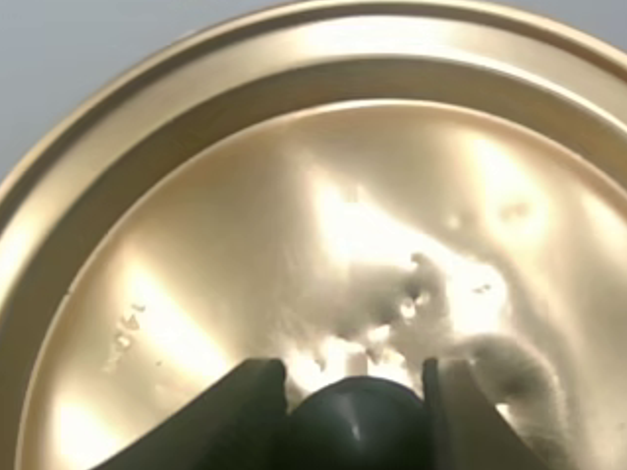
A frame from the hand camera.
**Question:** Which one's nearer, the surface at (91, 20) or the surface at (48, 441)? Reply in plain English.
**Answer:** The closer one is the surface at (48, 441).

